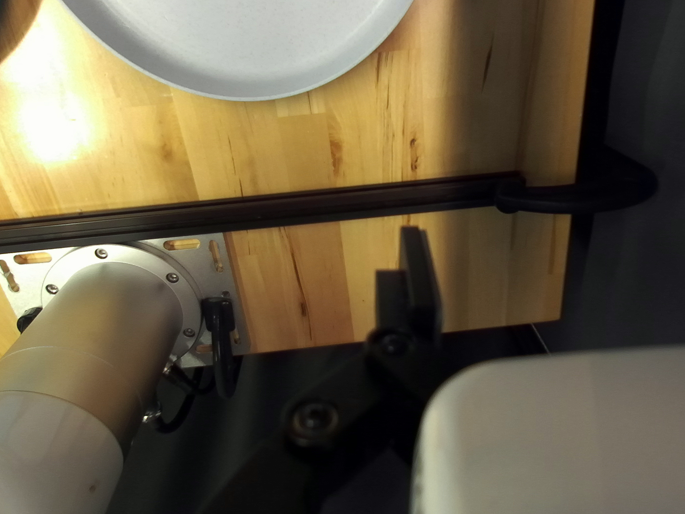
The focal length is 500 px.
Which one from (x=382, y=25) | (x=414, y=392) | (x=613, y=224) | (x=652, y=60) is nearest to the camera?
(x=414, y=392)

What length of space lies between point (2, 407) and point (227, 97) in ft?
0.722

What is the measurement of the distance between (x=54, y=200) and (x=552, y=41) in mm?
384

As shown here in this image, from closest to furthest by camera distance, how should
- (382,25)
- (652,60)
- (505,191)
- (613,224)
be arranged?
(382,25), (505,191), (652,60), (613,224)

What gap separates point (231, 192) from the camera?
1.285 ft

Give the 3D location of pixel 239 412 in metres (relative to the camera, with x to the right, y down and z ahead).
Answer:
(-0.106, 0.162, 0.530)

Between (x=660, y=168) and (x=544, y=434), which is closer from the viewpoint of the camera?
(x=544, y=434)

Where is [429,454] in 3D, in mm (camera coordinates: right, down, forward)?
(12, 27, 69)

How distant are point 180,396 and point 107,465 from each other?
212 millimetres

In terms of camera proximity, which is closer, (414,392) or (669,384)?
(669,384)

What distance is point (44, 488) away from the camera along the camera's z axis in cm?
24.8

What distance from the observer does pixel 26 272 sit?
0.415 meters

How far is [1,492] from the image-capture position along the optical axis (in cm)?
24.6

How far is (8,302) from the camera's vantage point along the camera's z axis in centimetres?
42.9

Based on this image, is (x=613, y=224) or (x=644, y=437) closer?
(x=644, y=437)

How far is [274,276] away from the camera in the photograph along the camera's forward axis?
1.398 feet

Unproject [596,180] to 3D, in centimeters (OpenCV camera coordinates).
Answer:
(19.3, -5.8, 37.6)

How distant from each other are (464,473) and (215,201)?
0.357 meters

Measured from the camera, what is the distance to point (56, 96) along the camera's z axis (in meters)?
0.356

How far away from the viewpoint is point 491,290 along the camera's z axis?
1.453ft

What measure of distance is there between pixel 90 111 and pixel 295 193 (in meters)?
0.154

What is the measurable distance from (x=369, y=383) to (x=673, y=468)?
2.11 inches

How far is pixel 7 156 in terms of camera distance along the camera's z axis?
37.6 cm
